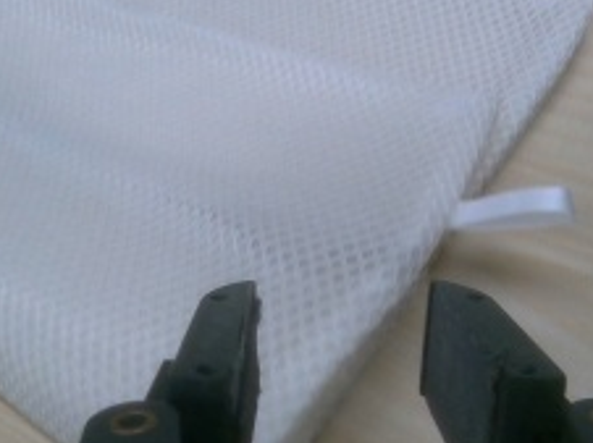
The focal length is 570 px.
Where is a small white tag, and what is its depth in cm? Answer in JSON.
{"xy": [528, 208], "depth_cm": 15.3}
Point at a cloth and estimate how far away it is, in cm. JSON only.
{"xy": [64, 148], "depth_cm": 20.8}
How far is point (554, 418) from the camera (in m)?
0.071
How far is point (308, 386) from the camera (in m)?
0.148
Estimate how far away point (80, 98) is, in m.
0.217
